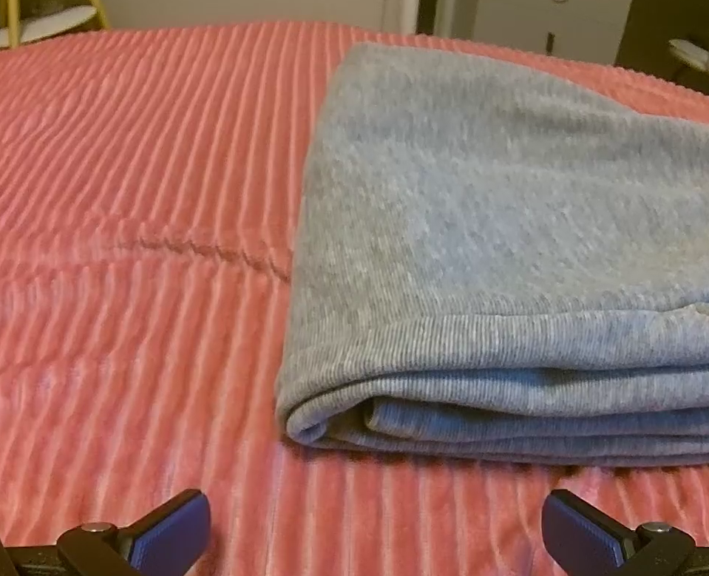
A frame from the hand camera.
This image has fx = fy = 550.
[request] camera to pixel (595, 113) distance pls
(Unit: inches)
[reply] 11.6 inches
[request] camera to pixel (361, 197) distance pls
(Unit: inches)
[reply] 9.3 inches
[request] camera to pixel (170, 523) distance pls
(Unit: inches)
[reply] 4.4 inches
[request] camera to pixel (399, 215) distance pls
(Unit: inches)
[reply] 8.7 inches
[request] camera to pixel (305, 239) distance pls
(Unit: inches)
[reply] 9.2 inches
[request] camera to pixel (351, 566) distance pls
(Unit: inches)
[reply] 6.3 inches
